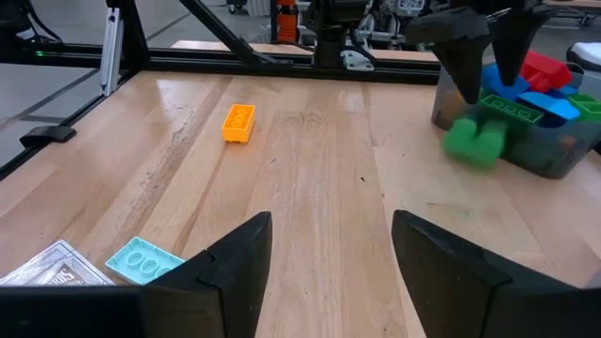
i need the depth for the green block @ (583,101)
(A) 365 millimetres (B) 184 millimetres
(A)
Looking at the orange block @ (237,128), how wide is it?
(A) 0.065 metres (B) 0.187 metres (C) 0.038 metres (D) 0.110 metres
(C)
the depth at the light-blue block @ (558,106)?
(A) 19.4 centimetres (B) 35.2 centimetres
(B)
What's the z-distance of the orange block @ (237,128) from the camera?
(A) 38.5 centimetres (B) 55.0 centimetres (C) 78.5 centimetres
(A)
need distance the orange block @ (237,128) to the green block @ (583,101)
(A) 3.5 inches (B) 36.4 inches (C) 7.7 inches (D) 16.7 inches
(D)
